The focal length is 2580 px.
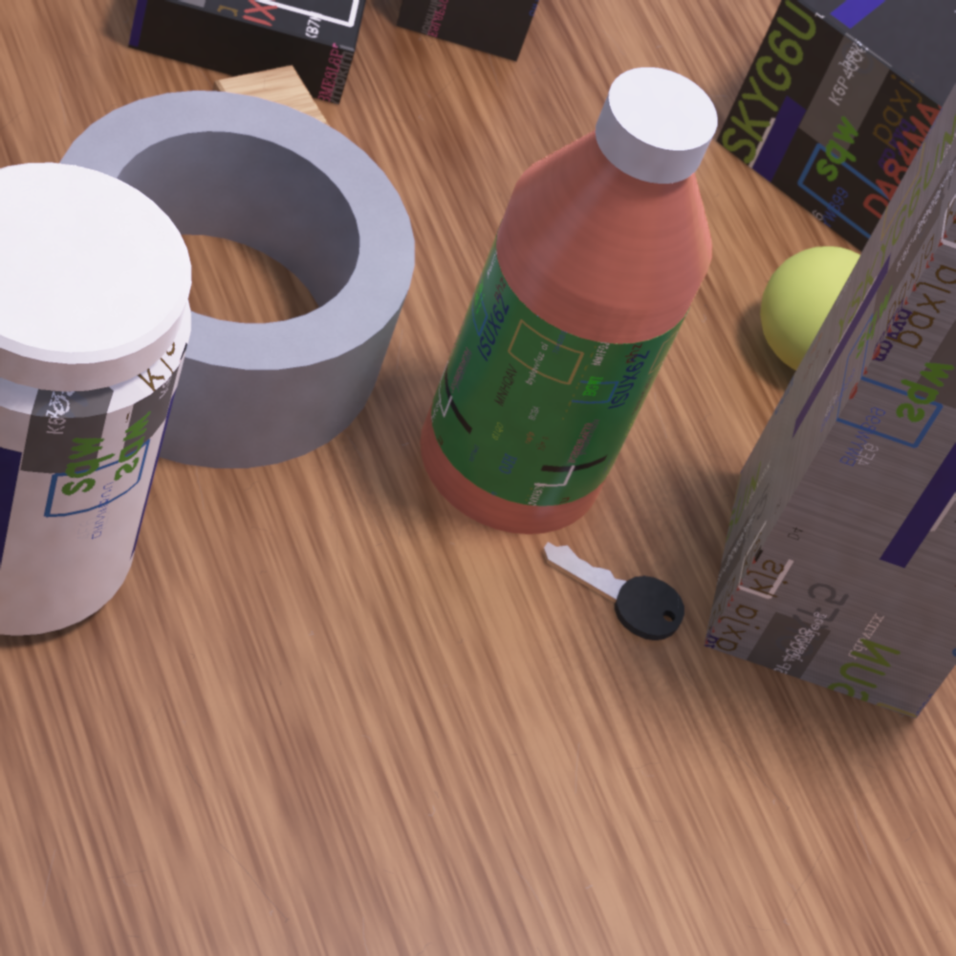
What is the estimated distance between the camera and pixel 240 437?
762mm

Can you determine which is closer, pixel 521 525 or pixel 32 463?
pixel 32 463

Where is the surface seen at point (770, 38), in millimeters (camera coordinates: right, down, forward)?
(99, -149, 872)

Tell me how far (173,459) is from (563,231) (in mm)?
147

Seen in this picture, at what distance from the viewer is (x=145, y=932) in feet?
2.22

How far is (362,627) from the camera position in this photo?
0.75m

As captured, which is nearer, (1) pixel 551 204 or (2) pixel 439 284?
(1) pixel 551 204

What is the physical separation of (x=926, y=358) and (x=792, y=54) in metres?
0.23

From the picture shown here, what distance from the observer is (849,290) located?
739mm

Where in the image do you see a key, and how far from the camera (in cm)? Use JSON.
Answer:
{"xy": [628, 596], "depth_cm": 77.9}

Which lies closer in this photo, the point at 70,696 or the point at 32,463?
the point at 32,463

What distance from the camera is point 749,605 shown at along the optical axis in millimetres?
759

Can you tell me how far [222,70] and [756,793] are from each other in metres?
0.31

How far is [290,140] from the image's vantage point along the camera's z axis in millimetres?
794

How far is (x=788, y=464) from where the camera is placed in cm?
74.1

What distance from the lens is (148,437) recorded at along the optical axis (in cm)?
66.8

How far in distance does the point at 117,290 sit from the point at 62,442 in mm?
41

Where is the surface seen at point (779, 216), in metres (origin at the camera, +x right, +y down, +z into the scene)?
(0.105, -0.091, 0.899)
